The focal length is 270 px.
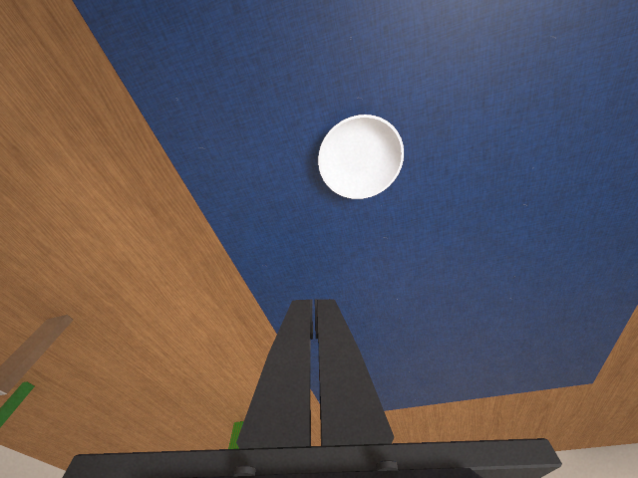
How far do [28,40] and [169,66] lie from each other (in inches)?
46.48

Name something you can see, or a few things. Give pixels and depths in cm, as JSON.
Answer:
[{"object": "bowl", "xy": [361, 156], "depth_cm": 38.5}]

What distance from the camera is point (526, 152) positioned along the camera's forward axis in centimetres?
38.7

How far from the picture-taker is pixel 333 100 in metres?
0.347

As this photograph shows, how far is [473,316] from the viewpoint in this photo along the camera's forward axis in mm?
591

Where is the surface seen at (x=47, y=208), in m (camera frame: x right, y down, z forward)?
(-1.351, -0.151, 1.356)

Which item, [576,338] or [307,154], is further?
[576,338]

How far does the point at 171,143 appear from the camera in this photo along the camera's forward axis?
0.377 meters

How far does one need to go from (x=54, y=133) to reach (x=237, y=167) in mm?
1298

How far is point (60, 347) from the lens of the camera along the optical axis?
79.56 inches

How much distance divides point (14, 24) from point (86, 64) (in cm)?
22.3

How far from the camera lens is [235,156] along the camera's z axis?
15.27 inches

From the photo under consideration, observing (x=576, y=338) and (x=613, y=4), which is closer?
(x=613, y=4)

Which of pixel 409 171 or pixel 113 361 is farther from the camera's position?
pixel 113 361

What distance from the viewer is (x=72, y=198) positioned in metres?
1.325

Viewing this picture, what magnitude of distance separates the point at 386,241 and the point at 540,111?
271 millimetres

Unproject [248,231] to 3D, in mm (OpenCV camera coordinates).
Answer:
(-119, -13, 461)

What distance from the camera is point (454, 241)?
1.560ft
